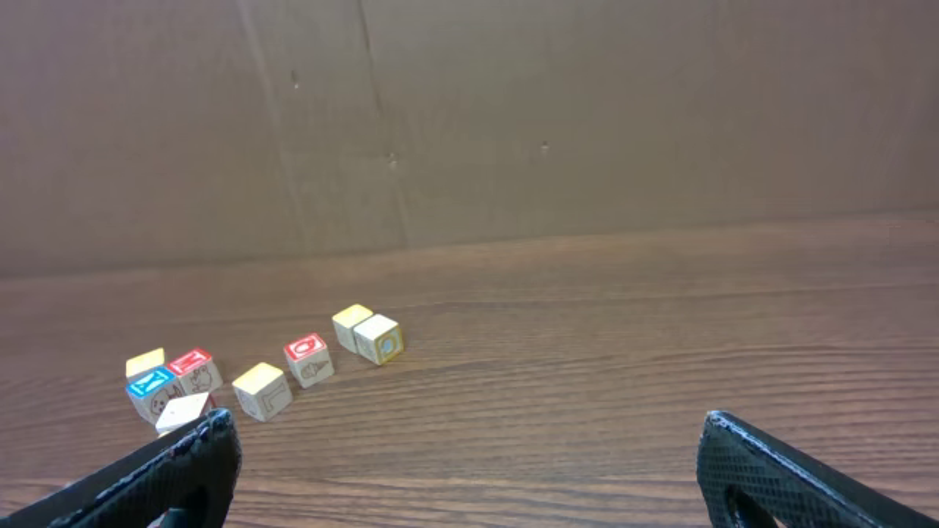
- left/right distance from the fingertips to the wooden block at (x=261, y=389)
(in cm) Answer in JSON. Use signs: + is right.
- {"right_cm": -15.9}
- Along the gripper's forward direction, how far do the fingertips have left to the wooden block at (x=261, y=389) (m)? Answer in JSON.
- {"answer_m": 0.220}
